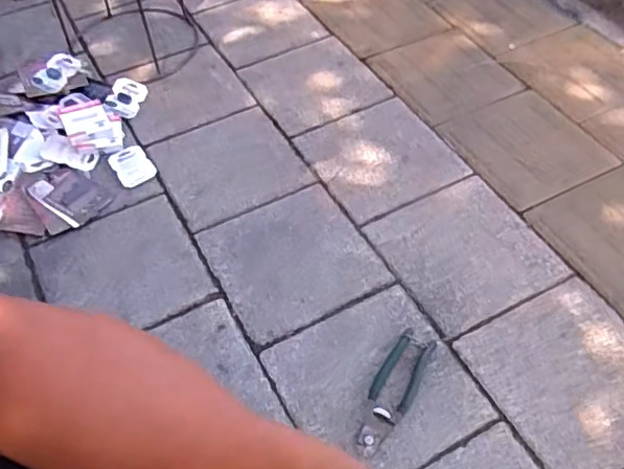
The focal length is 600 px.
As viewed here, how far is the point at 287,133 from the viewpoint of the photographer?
1128 mm

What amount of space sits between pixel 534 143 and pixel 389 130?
0.876ft

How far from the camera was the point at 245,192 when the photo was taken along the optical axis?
104.1 cm

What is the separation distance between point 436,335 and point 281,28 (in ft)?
2.630

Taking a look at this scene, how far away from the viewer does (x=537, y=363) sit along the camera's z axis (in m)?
0.848

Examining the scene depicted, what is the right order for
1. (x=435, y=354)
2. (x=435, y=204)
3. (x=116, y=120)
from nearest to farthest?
(x=435, y=354)
(x=435, y=204)
(x=116, y=120)

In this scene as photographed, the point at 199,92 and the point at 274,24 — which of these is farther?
the point at 274,24

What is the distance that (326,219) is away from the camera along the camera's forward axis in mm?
1006

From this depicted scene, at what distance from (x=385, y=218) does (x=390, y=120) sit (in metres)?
0.236

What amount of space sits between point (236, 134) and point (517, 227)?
1.742 feet

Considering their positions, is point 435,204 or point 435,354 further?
point 435,204

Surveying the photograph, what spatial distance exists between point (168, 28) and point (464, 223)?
0.802m

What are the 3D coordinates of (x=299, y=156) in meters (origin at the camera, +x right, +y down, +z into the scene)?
(-0.023, -0.142, 1.099)

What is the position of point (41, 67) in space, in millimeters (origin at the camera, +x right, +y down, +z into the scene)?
(-530, -326, 1176)

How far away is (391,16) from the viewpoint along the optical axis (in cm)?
134.5

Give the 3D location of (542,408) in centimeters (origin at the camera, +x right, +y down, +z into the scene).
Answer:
(31.1, 23.4, 80.8)

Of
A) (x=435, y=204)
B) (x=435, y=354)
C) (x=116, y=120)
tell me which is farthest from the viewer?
(x=116, y=120)

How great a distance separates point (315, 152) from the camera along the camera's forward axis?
1.099 meters

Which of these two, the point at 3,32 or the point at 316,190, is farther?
the point at 3,32

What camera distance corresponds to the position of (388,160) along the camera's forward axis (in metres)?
1.083

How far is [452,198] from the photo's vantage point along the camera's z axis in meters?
1.020

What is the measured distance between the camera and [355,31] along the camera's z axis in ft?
4.300

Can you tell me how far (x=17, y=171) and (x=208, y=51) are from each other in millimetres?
470
